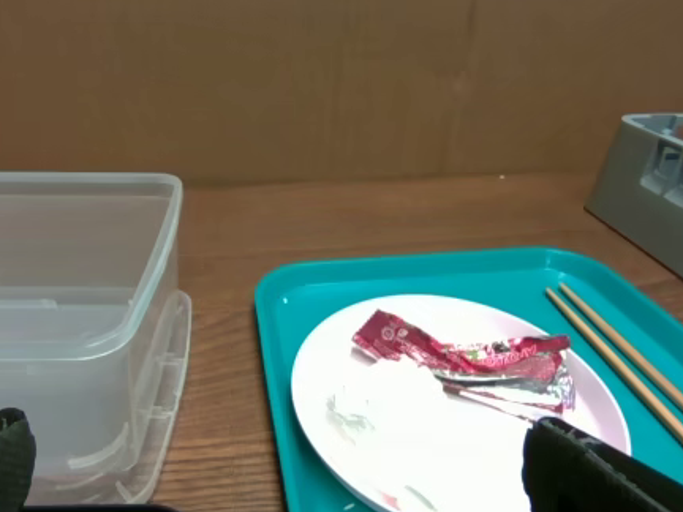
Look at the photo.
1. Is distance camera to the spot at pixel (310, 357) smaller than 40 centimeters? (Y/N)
Y
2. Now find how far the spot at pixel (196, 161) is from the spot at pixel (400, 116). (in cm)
24.4 centimeters
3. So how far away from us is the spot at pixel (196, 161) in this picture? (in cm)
58.2 centimeters
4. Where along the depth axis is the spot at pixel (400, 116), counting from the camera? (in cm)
61.4 centimeters
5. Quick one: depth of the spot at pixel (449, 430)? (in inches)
12.0 inches
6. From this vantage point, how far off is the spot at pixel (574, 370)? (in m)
0.332 meters
